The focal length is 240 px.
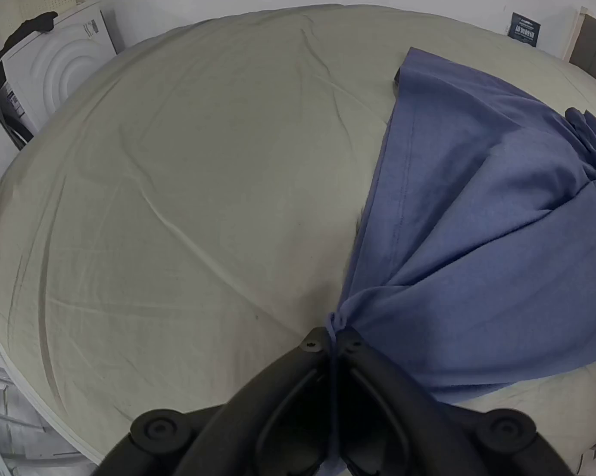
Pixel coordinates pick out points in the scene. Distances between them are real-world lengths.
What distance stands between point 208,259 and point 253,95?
7.51 inches

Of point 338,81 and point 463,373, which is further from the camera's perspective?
point 338,81

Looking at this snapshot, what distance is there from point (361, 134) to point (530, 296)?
0.188 meters

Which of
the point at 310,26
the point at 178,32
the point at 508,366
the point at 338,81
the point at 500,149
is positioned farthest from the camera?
the point at 178,32

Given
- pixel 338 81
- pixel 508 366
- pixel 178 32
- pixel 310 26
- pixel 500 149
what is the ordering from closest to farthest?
pixel 508 366, pixel 500 149, pixel 338 81, pixel 310 26, pixel 178 32

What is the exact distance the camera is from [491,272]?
13.1 centimetres

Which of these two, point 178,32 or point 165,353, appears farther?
point 178,32

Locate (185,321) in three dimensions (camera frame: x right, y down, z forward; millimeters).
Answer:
(-65, 47, 127)

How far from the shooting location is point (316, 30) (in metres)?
0.363

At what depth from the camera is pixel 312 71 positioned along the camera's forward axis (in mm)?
253

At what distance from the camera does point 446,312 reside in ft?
0.410

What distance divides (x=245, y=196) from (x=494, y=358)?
0.656ft

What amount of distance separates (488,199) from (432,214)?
51 millimetres

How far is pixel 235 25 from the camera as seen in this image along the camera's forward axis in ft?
1.605

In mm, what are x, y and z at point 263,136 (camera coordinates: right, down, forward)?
(-31, -86, 196)

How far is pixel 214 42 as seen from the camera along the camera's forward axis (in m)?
0.399

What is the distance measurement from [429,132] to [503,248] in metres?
0.130

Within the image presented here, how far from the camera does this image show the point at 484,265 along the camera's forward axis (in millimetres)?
132

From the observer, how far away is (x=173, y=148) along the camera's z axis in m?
0.208

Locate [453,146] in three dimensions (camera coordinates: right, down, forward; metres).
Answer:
(0.142, -0.085, 0.185)

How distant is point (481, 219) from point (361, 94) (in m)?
0.167

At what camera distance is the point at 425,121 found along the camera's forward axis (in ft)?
0.667
